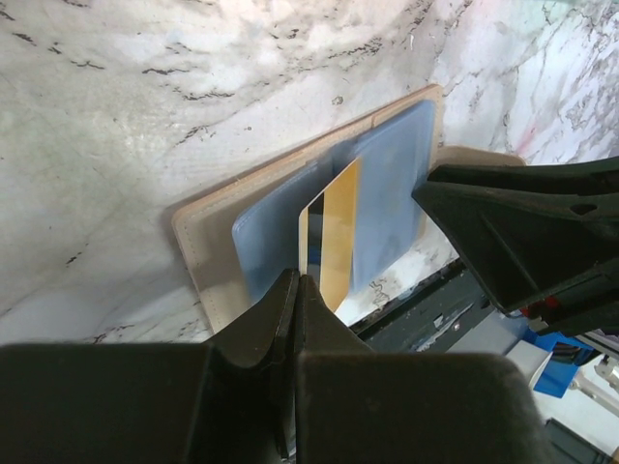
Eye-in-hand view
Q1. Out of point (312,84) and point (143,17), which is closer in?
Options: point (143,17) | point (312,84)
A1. point (143,17)

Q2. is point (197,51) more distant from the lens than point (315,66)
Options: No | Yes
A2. No

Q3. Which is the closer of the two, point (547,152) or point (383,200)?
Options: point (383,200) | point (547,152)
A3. point (383,200)

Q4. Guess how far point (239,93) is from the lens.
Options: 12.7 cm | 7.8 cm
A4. 12.7 cm

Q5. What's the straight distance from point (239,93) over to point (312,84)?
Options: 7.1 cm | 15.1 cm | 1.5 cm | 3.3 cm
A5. 3.3 cm

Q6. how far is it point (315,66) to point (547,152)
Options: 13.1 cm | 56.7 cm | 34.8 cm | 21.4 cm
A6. 34.8 cm

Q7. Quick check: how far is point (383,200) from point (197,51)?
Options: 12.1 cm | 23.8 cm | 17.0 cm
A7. 12.1 cm

